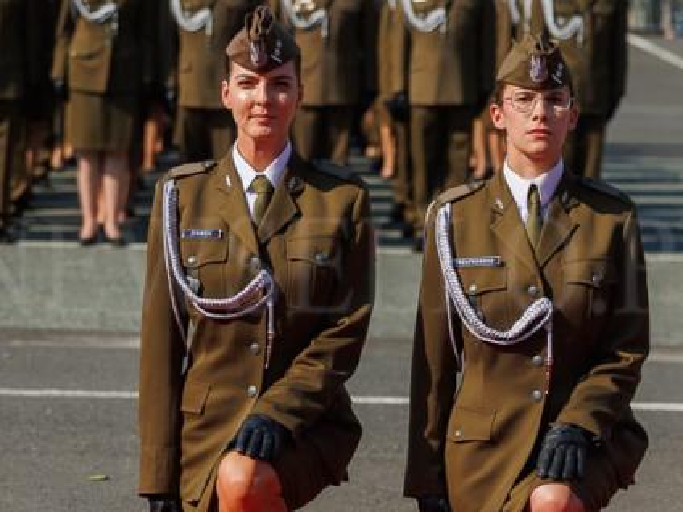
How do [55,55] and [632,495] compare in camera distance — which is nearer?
[632,495]

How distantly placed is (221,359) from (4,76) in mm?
9303

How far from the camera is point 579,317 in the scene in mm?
6880

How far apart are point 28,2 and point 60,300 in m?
2.86

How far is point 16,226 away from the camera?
16571 mm

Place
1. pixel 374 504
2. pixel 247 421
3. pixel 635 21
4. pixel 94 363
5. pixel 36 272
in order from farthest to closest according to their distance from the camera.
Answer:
1. pixel 635 21
2. pixel 36 272
3. pixel 94 363
4. pixel 374 504
5. pixel 247 421

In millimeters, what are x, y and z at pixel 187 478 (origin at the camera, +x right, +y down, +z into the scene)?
(-426, 618, 6947)

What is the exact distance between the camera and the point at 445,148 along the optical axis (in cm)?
1671

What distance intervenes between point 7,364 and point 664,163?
394 inches

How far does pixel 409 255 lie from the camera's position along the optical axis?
1605cm

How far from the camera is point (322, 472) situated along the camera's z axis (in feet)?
22.7

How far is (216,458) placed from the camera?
22.6ft

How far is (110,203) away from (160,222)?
353 inches

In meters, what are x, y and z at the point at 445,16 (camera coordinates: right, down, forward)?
(0.68, -1.57, 16.49)

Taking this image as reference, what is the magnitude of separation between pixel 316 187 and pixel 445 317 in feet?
1.72

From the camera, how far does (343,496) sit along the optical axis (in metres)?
9.66

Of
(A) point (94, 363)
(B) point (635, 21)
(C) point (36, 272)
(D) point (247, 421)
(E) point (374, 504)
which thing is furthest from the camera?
(B) point (635, 21)

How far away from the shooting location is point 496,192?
703cm

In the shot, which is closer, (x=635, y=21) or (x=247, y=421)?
(x=247, y=421)

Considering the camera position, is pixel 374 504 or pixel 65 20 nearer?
pixel 374 504

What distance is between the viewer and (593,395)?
684cm

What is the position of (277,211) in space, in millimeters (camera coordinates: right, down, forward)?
(-178, -124, 7017)

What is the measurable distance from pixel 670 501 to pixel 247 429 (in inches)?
133
